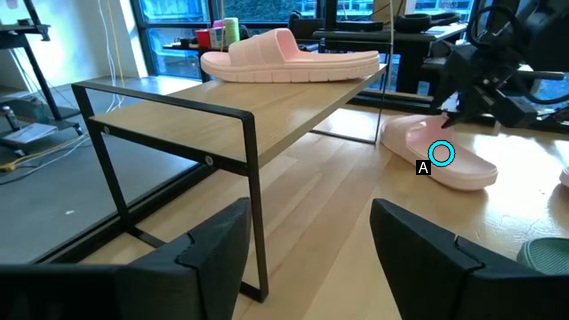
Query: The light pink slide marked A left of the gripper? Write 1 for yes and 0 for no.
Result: 0
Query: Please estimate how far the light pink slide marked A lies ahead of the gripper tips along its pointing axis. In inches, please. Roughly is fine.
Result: ~13 in
